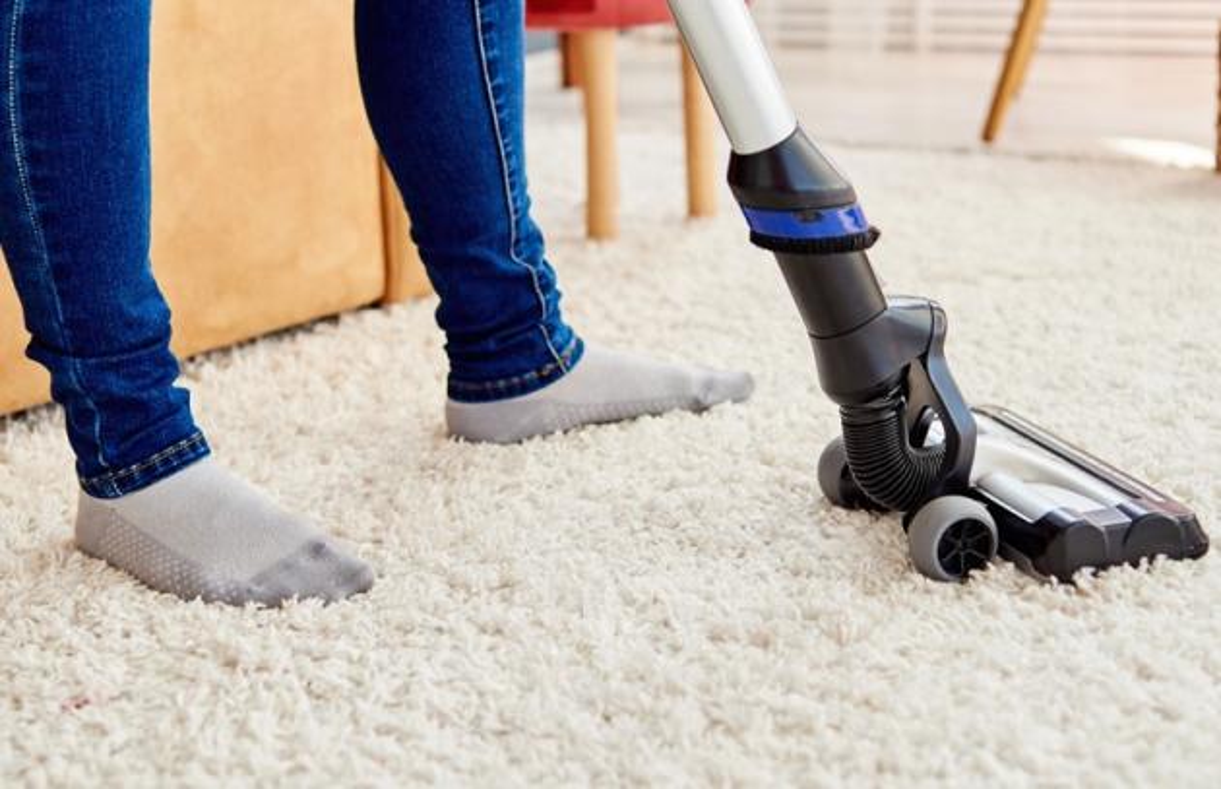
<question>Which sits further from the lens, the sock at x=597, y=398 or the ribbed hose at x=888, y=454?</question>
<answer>Farther: the sock</answer>
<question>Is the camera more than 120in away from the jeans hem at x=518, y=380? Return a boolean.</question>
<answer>false</answer>
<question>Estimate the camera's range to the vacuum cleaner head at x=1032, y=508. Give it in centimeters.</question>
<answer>Roughly 154.1cm from the viewpoint.</answer>
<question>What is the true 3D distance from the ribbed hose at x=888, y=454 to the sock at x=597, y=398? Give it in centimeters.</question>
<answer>About 34.8cm, straight-line.</answer>
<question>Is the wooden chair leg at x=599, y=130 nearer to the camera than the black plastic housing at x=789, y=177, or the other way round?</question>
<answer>The black plastic housing is closer to the camera.</answer>
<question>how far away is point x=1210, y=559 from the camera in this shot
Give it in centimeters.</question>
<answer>155.7cm or so.</answer>
